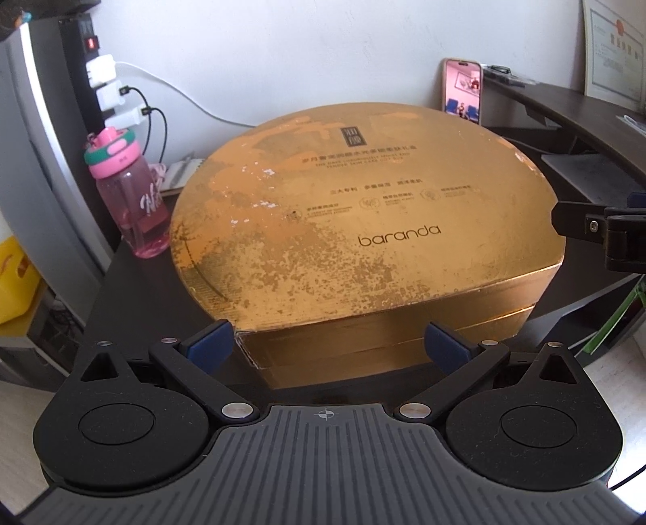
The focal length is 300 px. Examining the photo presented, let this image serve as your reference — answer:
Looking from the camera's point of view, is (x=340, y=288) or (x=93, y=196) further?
(x=93, y=196)

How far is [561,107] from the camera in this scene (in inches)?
13.28

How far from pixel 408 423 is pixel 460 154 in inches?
10.68

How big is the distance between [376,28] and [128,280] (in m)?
0.565

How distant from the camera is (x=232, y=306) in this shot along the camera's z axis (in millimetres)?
173

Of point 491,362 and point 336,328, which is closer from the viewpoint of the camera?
point 491,362

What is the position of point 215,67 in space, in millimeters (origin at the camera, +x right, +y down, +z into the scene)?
(-202, -332, 432)

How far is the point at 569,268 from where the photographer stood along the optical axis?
0.271 m

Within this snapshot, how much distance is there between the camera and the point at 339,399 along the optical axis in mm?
215

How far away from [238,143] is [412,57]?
0.389 meters

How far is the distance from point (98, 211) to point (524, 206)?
0.579 meters

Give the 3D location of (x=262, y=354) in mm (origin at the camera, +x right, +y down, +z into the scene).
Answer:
(-42, 63, 180)

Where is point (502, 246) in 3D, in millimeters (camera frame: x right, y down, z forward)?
(117, -6, 181)

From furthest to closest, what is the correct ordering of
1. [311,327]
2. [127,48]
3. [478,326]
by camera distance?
1. [127,48]
2. [478,326]
3. [311,327]

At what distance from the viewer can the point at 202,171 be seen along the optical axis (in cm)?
28.5

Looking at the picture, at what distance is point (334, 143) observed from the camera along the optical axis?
292mm

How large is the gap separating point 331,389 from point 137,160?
0.316 m

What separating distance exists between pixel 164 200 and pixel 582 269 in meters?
0.619

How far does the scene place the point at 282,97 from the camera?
1.629 ft

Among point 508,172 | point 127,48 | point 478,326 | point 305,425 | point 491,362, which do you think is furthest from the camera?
point 127,48

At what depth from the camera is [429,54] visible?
18.24 inches

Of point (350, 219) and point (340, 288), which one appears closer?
point (340, 288)

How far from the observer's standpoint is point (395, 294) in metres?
0.167
